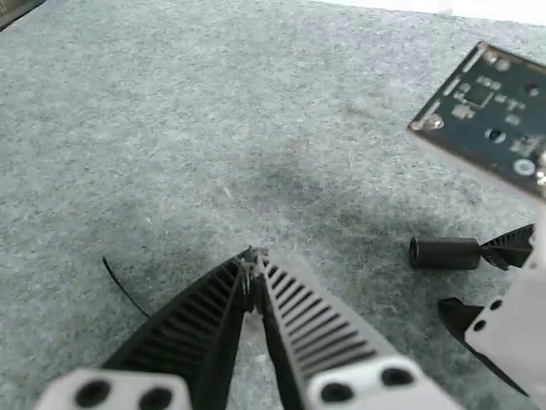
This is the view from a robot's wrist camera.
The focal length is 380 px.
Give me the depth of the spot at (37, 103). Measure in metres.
around 0.345m

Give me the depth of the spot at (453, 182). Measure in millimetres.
around 258mm

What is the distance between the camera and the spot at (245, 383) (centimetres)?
around 18.9cm

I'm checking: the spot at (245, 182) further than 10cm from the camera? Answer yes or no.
yes

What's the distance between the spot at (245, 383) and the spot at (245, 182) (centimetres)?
around 13.1cm

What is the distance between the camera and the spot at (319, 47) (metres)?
around 0.368m

